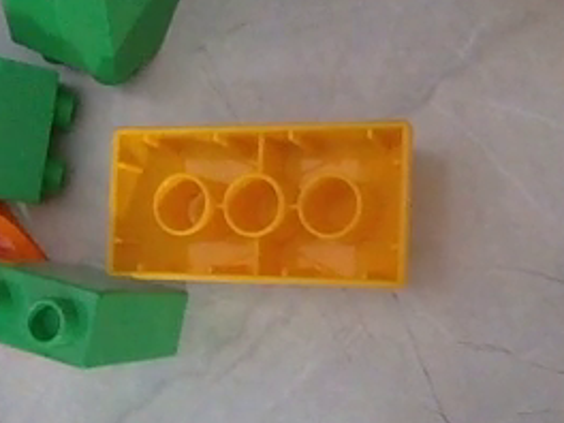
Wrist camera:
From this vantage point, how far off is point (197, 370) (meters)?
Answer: The camera is 0.19 meters from point (197, 370).
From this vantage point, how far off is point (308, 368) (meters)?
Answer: The camera is 0.18 meters from point (308, 368).
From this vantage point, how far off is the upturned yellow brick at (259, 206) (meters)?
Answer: The camera is 0.17 meters from the upturned yellow brick at (259, 206).
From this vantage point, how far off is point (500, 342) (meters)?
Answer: The camera is 0.17 meters from point (500, 342).
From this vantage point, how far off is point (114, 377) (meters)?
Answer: The camera is 0.20 meters from point (114, 377).
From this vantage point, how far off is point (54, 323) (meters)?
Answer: The camera is 0.16 meters from point (54, 323).
